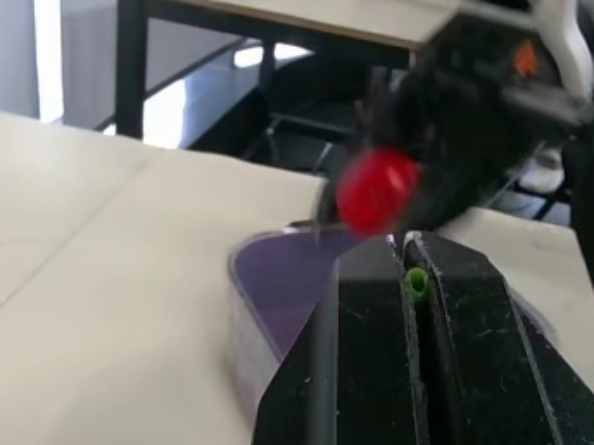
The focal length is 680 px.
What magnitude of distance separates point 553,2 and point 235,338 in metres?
0.220

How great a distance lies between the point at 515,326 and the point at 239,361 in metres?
0.297

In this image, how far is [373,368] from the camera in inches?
2.53

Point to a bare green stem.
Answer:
(417, 282)

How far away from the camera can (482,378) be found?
63mm

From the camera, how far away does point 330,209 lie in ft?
1.004

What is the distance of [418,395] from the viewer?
0.062 metres

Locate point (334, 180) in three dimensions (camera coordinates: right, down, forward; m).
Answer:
(0.017, -0.019, 0.296)

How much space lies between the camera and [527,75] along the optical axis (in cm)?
24.0

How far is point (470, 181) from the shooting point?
25.4cm

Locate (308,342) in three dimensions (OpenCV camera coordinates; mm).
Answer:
(1, 12, 71)

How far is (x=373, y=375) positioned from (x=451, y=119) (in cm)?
19.9

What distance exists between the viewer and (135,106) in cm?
121.6

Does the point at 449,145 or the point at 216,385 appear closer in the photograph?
the point at 449,145

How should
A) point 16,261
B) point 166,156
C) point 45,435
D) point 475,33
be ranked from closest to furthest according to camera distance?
point 475,33
point 45,435
point 16,261
point 166,156

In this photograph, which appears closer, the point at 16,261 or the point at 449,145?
the point at 449,145

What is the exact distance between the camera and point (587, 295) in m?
0.525

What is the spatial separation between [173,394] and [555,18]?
0.266 metres
